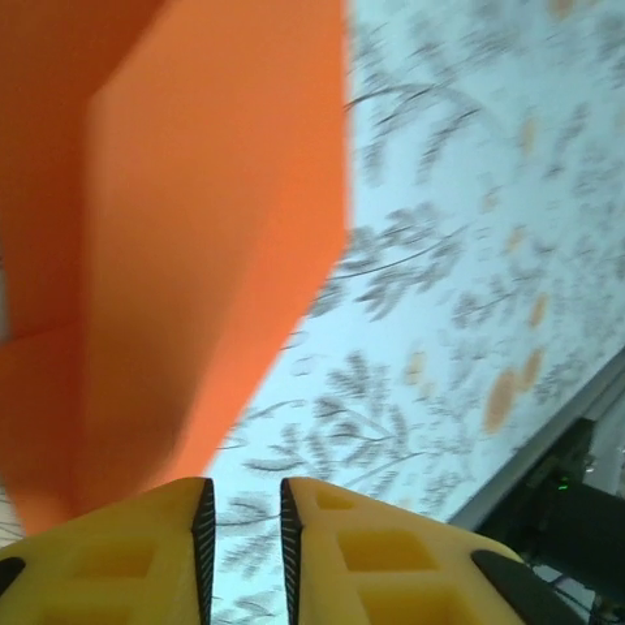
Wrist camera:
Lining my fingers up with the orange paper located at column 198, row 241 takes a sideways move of 0.01 meters left.
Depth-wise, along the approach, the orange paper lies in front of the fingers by 0.04 meters.
